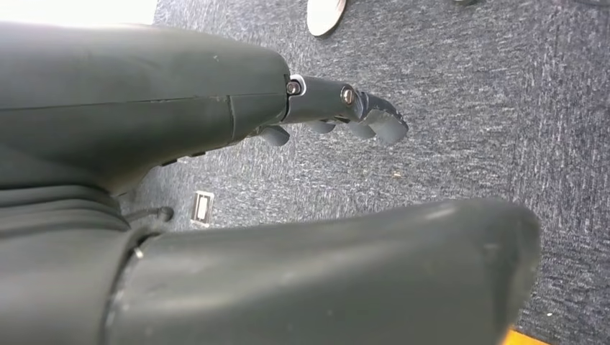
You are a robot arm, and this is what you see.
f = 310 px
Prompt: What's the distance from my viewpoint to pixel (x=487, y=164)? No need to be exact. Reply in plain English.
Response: Along the camera's viewing axis, pixel (x=487, y=164) is 22 inches out.

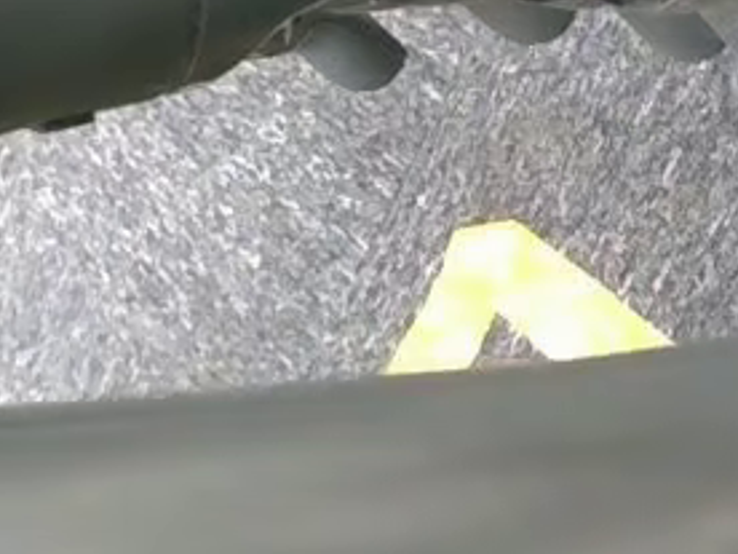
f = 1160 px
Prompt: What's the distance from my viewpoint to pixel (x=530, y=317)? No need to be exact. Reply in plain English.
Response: Along the camera's viewing axis, pixel (x=530, y=317) is 34 inches out.

